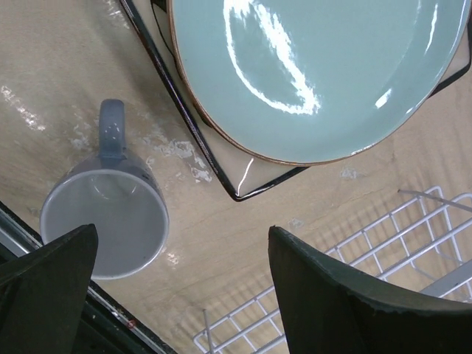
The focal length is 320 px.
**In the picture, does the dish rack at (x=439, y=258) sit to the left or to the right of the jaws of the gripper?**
right

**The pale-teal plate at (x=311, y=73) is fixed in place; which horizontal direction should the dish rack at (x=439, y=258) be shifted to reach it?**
left

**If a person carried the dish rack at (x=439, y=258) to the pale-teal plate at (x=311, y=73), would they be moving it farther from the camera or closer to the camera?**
closer

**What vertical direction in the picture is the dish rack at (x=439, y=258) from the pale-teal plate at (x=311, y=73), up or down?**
down

